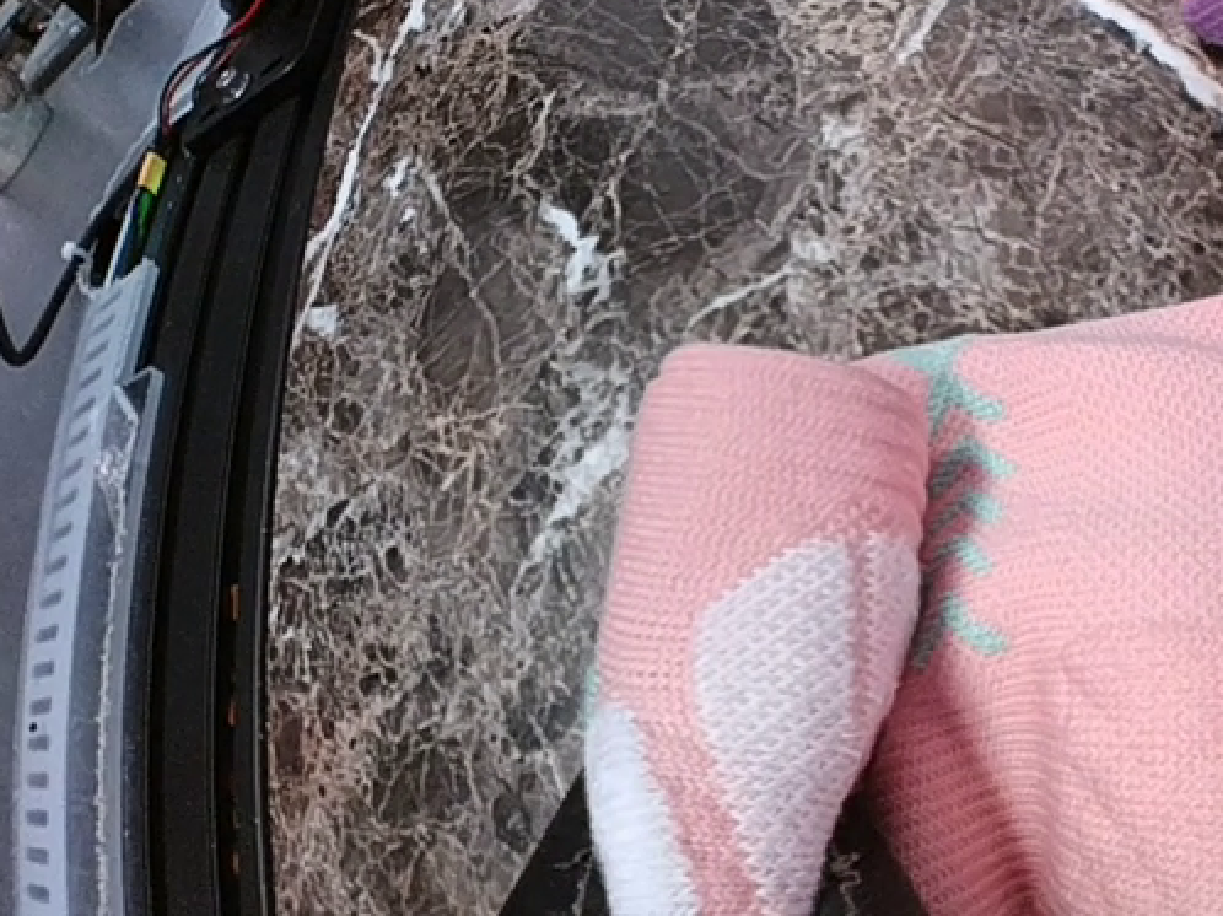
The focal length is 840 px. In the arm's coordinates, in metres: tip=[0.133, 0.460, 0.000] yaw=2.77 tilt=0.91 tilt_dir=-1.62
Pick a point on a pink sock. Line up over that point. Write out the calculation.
Pink sock: pixel (1204, 720)
Spot straight below the gripper: (716, 803)
Offset right in the picture ≈ 0.055 m
Offset up in the picture ≈ 0.007 m
Picture right, in the arm's axes = (cos(yaw), sin(yaw)) = (cos(2.77), sin(2.77)) = (-0.932, 0.363)
Picture up, in the arm's axes = (-sin(yaw), cos(yaw)) = (-0.363, -0.932)
Move = offset right × picture right + offset up × picture up = 0.055 × (-0.932, 0.363) + 0.007 × (-0.363, -0.932) = (-0.054, 0.013) m
Goal = tip + move = (0.133, 0.460) + (-0.054, 0.013) = (0.079, 0.473) m
Distance to move = √((-0.054)² + 0.013²) = 0.056 m
Lined up already (within 0.02 m)? 0.056 ≥ 0.02, so no
